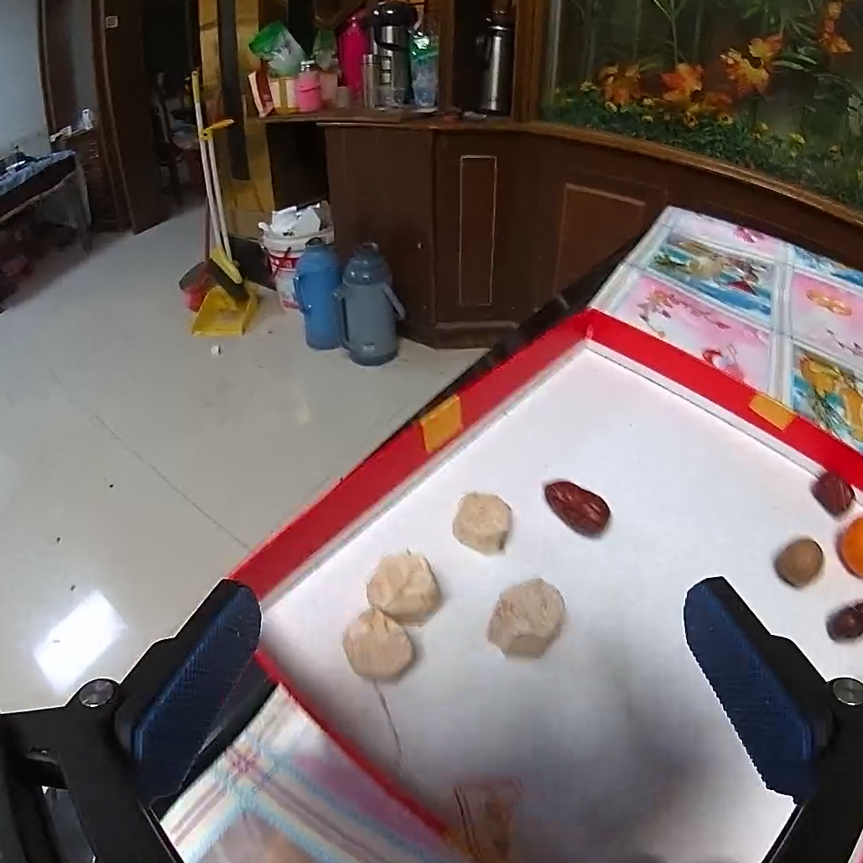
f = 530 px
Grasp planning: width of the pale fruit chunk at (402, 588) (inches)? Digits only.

1.1

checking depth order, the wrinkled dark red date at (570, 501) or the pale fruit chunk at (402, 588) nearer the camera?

pale fruit chunk

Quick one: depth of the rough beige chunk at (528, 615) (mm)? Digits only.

188

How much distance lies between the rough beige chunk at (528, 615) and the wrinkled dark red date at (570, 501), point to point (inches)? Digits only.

2.5

